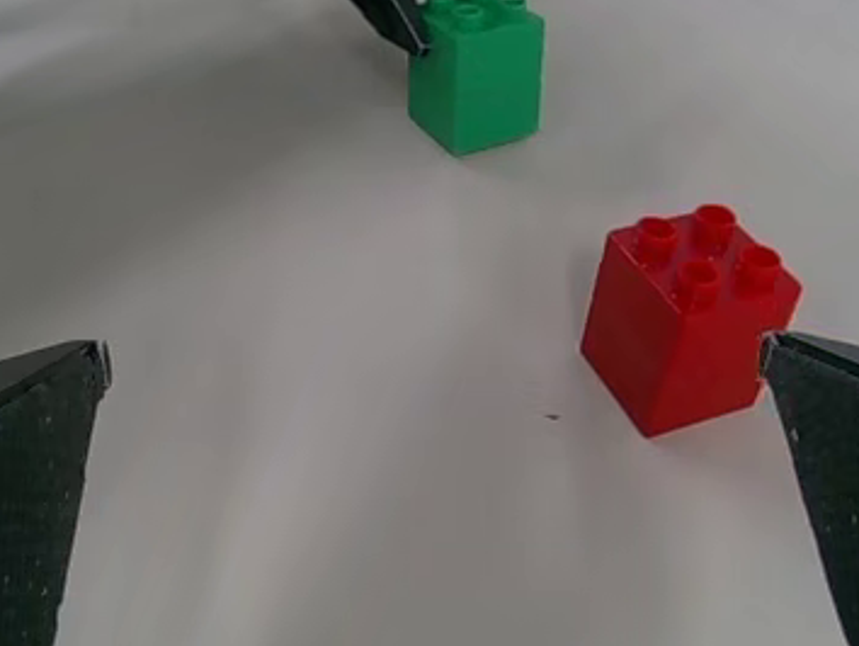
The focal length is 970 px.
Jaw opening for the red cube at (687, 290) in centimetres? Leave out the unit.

5.2

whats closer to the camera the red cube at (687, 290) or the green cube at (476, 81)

red cube

